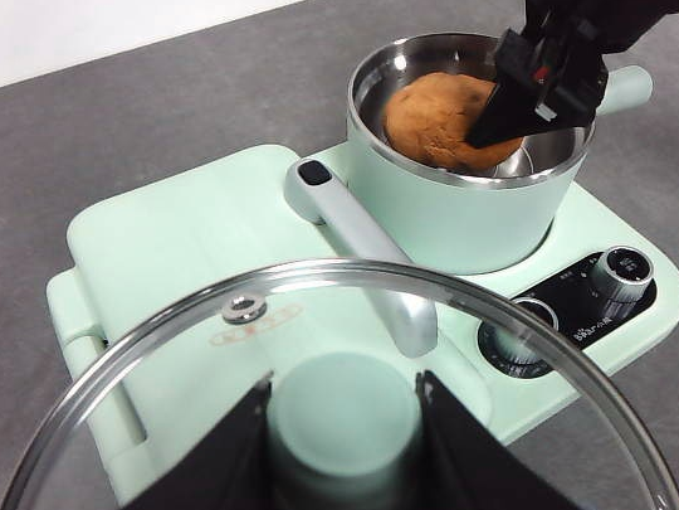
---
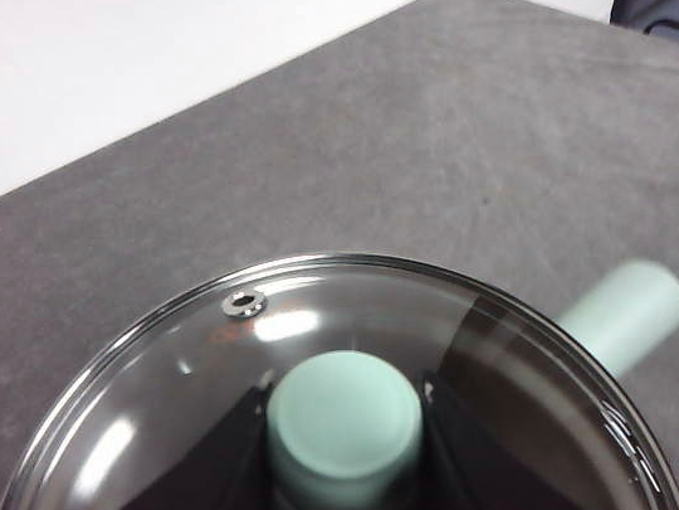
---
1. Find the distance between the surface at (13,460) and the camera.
About 29.7 cm
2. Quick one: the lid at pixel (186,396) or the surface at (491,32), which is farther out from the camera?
The surface at (491,32)
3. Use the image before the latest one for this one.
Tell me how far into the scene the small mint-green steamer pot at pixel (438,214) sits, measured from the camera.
About 34.4 cm
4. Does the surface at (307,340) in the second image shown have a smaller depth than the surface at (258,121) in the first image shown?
Yes
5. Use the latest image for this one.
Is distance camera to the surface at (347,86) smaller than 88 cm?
Yes
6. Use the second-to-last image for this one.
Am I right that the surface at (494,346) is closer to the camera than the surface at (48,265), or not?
Yes
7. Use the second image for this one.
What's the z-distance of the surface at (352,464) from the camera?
About 9.8 cm
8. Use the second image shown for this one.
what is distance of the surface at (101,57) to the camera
About 46.2 cm
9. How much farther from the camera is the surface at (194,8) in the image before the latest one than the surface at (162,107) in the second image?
13.7 cm
